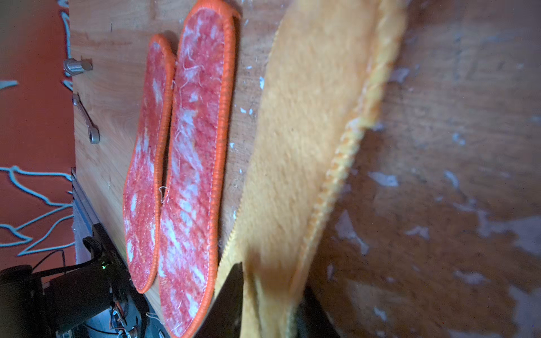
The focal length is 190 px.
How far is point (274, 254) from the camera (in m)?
0.084
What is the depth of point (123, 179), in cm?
23.6
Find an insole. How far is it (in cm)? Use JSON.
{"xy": [141, 206], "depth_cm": 18.7}
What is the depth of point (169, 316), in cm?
16.7
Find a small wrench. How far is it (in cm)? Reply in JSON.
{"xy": [93, 130], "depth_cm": 27.8}
